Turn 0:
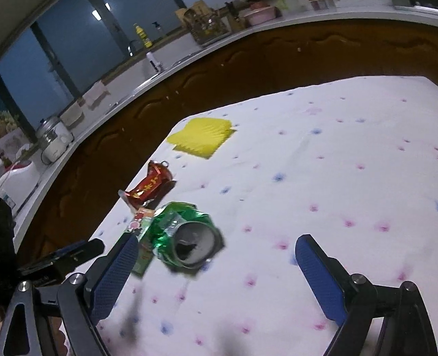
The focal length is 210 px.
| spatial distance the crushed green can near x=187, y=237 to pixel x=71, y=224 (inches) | 33 |
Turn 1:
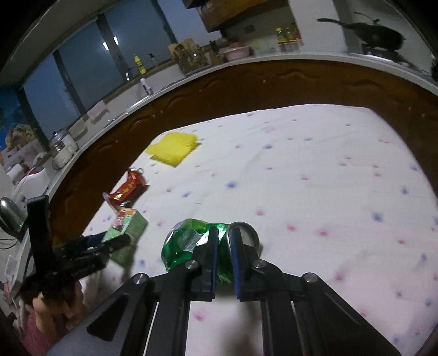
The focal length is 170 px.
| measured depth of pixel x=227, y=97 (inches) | 51 |
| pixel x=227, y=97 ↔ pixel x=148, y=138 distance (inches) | 29 |
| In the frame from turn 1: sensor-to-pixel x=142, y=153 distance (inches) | 19 |
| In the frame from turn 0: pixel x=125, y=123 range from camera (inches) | 48 |
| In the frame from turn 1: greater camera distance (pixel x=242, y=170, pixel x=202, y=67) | pixel x=202, y=67 |
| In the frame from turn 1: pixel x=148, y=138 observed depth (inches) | 46 |
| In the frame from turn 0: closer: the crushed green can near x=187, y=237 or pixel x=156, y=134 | crushed green can near x=187, y=237 |
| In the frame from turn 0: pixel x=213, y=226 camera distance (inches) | 9 |
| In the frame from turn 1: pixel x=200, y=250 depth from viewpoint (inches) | 4 |
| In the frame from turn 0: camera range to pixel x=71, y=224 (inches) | 30 |
